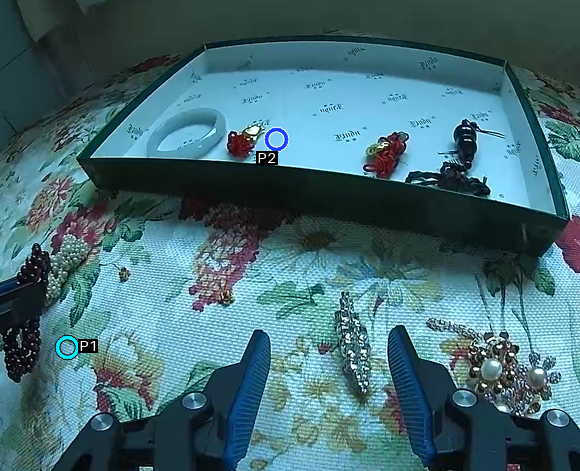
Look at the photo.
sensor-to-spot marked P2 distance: 235mm
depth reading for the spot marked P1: 157mm
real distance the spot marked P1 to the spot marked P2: 202mm
